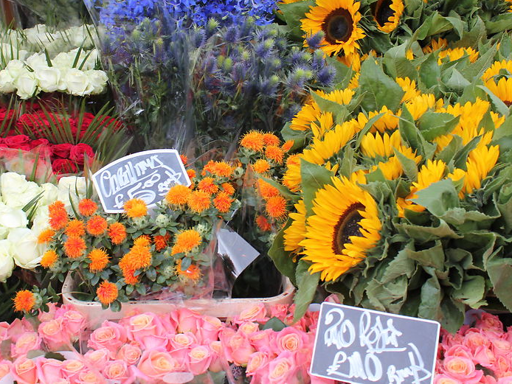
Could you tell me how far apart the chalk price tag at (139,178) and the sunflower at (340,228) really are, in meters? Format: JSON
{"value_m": 0.31}

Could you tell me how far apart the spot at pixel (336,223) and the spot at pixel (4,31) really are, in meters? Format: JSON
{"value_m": 1.00}

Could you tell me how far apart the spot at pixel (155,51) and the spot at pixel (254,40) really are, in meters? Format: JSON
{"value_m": 0.16}

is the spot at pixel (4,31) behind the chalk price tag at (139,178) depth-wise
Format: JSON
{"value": true}

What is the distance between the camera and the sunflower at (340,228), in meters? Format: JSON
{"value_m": 1.02}

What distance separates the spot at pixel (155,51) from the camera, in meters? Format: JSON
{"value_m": 1.31}

